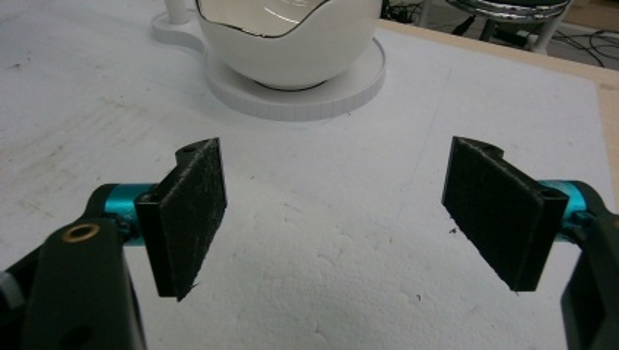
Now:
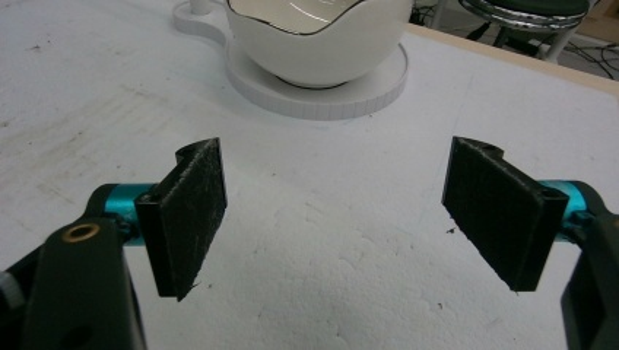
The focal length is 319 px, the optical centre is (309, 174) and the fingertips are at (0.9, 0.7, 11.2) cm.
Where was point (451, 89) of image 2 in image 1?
[430, 83]
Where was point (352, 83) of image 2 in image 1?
[329, 83]
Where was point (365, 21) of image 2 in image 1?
[334, 20]
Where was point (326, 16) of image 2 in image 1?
[297, 18]
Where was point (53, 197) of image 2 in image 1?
[33, 212]
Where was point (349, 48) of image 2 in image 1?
[320, 48]
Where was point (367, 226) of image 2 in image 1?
[345, 223]
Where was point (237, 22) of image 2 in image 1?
[209, 29]
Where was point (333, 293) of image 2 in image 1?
[312, 291]
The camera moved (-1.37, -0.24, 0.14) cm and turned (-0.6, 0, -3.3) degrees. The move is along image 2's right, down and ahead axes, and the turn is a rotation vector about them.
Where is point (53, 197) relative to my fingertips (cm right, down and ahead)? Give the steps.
Match in image 1: (33, 212)
Lens distortion: small
Corrected for the turn = (33, 212) rotated by (0.6, 0, 3.3) degrees = (32, 193)
Shift in x = 32 − 53 = -21 px
Pixels from centre = 32 − 309 = -277 px
Depth = (focal length × move right − pixels from centre × move ahead) / shift = (319 × (-1.37) − (-277) × 0.14) / (-21) = (-437.03 − (-38.78)) / (-21) = -398.25 / (-21) = 19.0 cm
Right of the camera ≈ -15.4 cm
Down from the camera ≈ 1.4 cm
Offset = (right, down, depth) − fingertips = (-15.4, 1.4, 19.0) − (0.9, 0.7, 11.2) = (-16.3, 0.7, 7.8) cm
Between the fingers? no
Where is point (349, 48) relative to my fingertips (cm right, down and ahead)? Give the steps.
Match in image 1: (320, 48)
Lens distortion: small
Corrected for the turn = (320, 48) rotated by (0.6, 0, 3.3) degrees = (327, 45)
Shift in x = 327 − 349 = -22 px
Pixels from centre = 327 − 309 = 18 px
Depth = (focal length × move right − pixels from centre × move ahead) / shift = (319 × (-1.37) − 18 × 0.14) / (-22) = (-437.03 − 2.52) / (-22) = -439.55 / (-22) = 20.0 cm
Right of the camera = (x − centre x) × depth / focal length = (349 − 309) × 20.0 / 319 = 2.5 cm
Down from the camera = (y − centre y) × depth / focal length = (48 − 174) × 20.0 / 319 = -7.9 cm
Offset = (right, down, depth) − fingertips = (2.5, -7.9, 20.0) − (0.9, 0.7, 11.2) = (1.6, -8.6, 8.8) cm
Between the fingers? no
